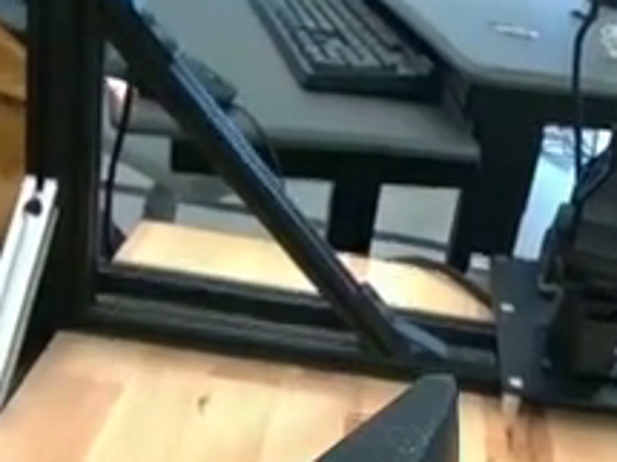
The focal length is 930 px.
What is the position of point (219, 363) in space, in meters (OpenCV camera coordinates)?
(-0.055, 0.089, 0.651)

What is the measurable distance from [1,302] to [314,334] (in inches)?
7.77

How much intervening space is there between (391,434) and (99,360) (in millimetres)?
574

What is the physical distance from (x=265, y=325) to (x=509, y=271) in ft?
0.728

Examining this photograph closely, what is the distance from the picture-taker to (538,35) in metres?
1.092

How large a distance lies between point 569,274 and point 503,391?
0.094m

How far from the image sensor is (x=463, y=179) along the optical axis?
0.958 meters

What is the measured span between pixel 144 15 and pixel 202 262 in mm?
233

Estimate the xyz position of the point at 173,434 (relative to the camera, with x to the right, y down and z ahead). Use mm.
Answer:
(-75, 121, 579)

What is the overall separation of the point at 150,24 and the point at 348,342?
0.803 ft

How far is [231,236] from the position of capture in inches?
31.76

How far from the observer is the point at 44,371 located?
2.057 feet

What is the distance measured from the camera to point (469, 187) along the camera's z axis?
977 millimetres

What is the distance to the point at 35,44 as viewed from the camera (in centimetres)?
59.2

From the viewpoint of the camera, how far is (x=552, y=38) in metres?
1.084

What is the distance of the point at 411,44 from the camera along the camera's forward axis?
1.128m

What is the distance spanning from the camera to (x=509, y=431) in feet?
2.007

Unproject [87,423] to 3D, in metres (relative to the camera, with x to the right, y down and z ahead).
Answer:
(-0.124, 0.113, 0.584)
